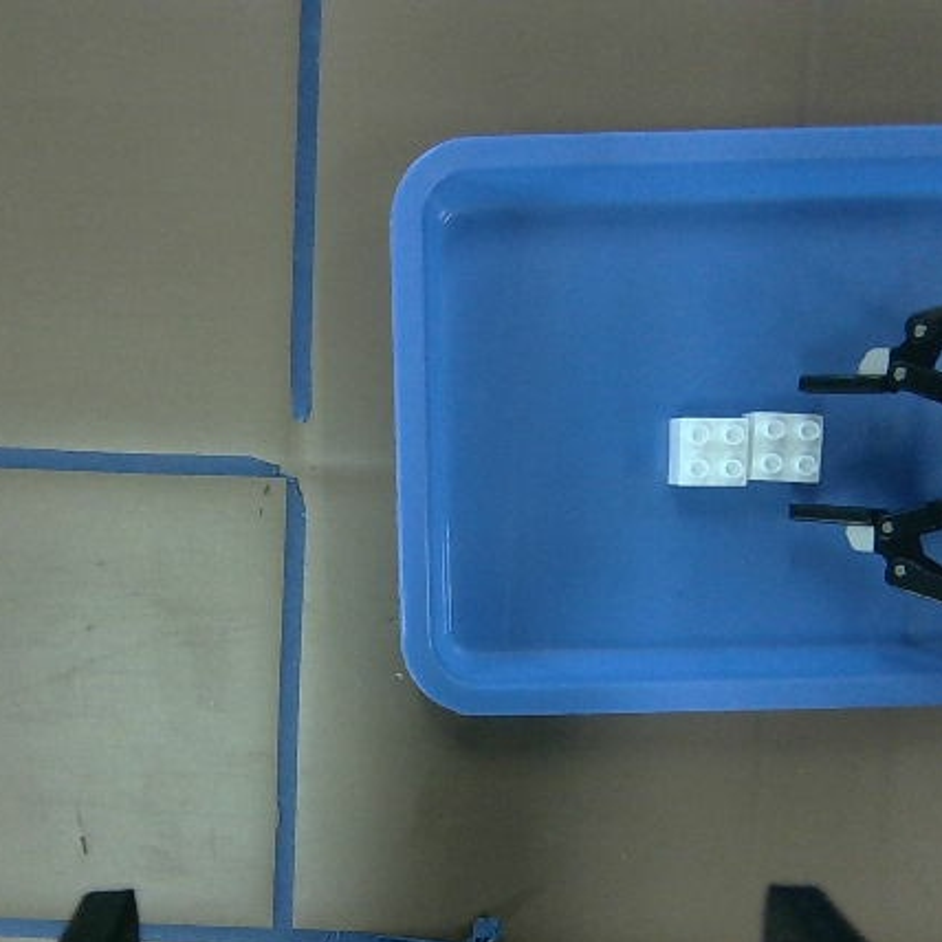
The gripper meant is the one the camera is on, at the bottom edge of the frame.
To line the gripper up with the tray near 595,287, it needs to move 9.2cm right.
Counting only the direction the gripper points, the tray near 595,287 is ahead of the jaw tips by 34.7cm.
